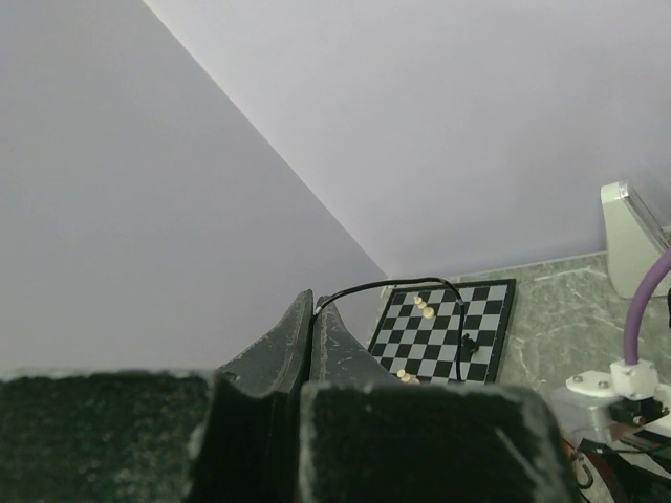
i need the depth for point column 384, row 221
~96.9 cm.
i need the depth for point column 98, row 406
~3.3 cm.
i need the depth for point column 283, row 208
~90.4 cm.
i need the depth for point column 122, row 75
~68.8 cm.
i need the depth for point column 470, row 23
~59.3 cm.
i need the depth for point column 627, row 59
~55.6 cm.
